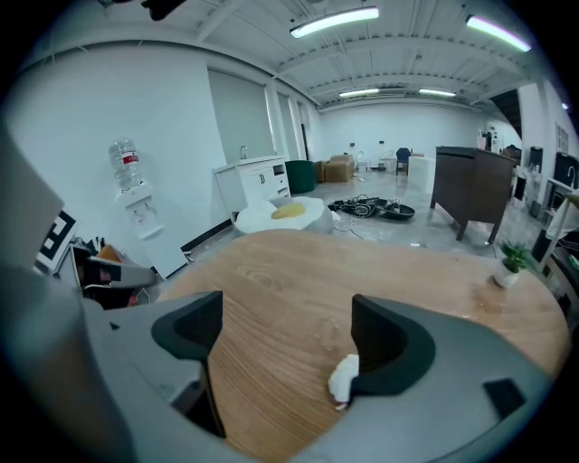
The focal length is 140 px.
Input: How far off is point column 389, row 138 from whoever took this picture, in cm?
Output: 369.4 centimeters.
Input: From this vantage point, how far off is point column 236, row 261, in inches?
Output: 13.4 inches.
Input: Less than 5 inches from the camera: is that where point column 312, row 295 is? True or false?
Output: False.
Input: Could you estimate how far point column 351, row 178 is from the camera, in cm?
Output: 351.1 centimeters.
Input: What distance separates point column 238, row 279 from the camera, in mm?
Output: 281 millimeters.
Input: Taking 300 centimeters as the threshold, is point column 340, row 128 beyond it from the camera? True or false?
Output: True.
